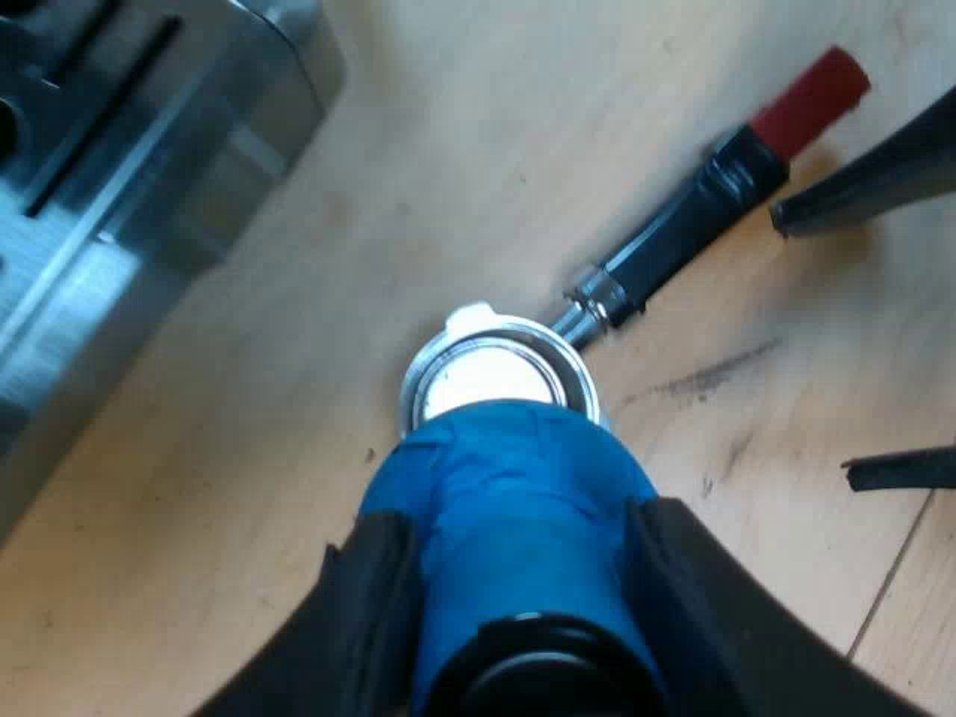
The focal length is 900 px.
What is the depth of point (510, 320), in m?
0.271
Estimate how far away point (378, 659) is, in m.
0.088
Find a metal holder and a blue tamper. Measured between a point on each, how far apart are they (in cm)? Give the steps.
Metal holder: pixel (501, 374), depth: about 27.8 cm
Blue tamper: pixel (516, 492), depth: about 12.7 cm
Difference across the image: about 1.8 cm
Depth difference = 27.8 - 12.7 = 15.1 cm
Total distance = sqrt(difference across the image^2 + depth difference^2) = sqrt(1.8^2 + 15.1^2) = 15.2 cm
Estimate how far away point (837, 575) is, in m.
0.316
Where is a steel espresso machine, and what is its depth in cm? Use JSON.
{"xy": [103, 194], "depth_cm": 22.9}
